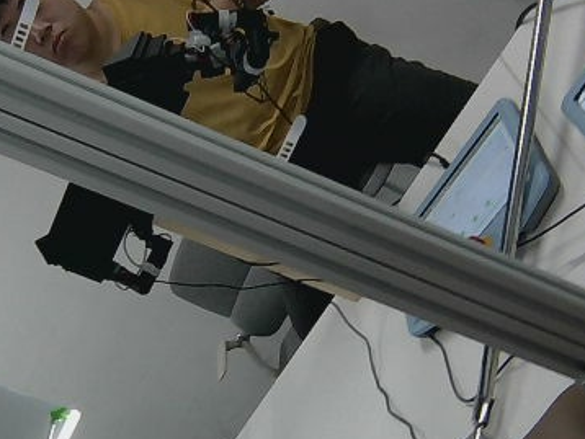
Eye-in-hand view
The scene depth at the spot at [476, 146] is 1.11 metres.
Seen from the camera, the spot at [335, 106] lies at a depth of 1.57 metres.
In this image, the depth of the spot at [536, 26] is roughly 0.98 metres.
The range from the camera to the spot at [348, 351] is 1.32 metres.
The spot at [167, 2] lies at roughly 1.54 metres from the camera.
From the viewpoint of this photo, the spot at [389, 118] is 1.50 metres away.
The depth of the spot at [455, 206] is 1.10 metres.
